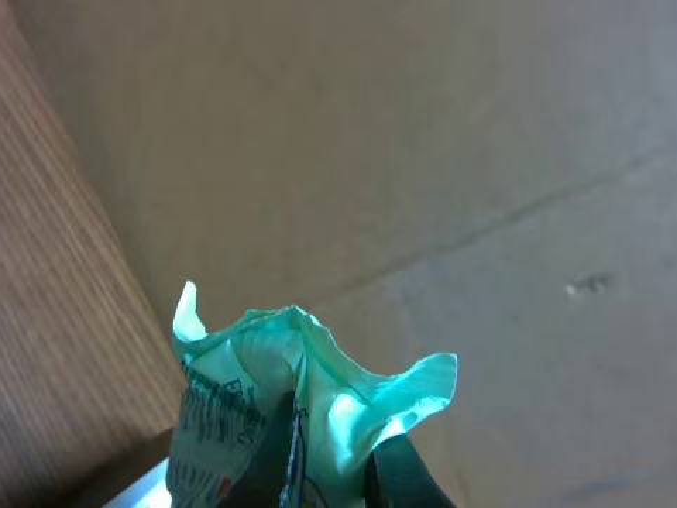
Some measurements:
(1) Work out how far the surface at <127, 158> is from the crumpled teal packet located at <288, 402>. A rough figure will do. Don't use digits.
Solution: two hundred forty-seven millimetres
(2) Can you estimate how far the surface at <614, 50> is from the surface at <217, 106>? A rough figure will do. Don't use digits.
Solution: two hundred eight millimetres
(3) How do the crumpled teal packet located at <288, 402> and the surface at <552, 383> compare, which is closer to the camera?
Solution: the crumpled teal packet located at <288, 402>
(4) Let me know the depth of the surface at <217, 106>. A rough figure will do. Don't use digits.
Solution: two hundred sixty-six millimetres
